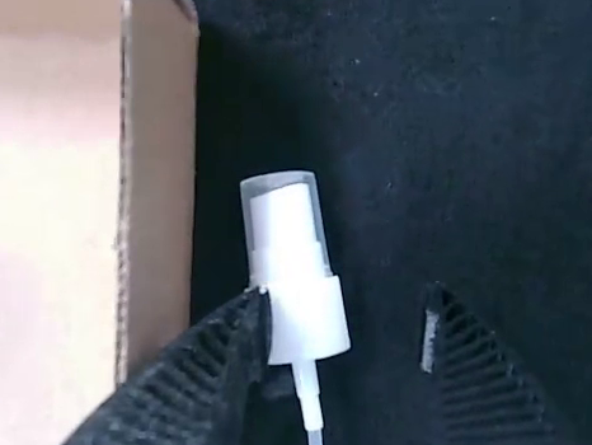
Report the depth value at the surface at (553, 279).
I'd say 0.135 metres.
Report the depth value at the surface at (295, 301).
I'd say 0.124 metres.
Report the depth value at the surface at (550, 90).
I'd say 0.134 metres.
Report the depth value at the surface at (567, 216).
I'd say 0.134 metres.
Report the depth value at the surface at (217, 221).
I'd say 0.141 metres.
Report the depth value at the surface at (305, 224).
I'd say 0.126 metres.
